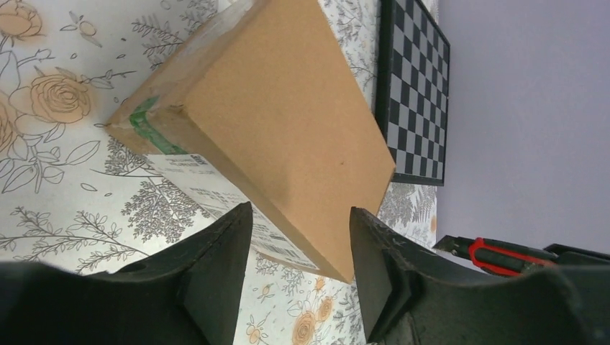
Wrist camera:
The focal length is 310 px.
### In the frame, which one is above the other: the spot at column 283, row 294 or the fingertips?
the fingertips

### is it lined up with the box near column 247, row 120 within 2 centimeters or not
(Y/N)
N

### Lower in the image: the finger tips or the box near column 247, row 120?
the finger tips

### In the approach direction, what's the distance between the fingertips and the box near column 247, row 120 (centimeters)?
3.4

